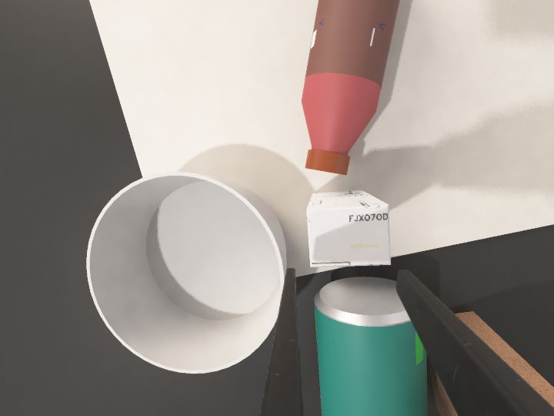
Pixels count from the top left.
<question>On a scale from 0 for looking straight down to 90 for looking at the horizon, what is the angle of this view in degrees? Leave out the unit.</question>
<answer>11</answer>
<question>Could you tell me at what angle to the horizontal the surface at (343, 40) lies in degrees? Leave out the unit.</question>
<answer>10</answer>
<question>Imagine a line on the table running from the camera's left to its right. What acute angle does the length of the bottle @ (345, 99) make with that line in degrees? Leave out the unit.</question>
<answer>80</answer>
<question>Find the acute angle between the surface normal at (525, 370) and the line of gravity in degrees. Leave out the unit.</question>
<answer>90</answer>
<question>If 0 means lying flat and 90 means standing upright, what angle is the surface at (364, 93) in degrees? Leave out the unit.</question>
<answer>33</answer>
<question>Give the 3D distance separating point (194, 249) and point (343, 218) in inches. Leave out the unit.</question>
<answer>6.3</answer>
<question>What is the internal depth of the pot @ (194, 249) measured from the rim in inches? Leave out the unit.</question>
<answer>2.4</answer>
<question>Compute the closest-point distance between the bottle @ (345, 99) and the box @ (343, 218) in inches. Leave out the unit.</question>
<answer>0.5</answer>
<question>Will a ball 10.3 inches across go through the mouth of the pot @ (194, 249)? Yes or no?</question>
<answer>No.</answer>
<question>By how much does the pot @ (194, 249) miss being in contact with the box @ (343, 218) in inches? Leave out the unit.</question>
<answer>0.8</answer>
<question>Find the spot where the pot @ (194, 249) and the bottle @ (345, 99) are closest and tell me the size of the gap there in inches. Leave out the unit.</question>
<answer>1.6</answer>
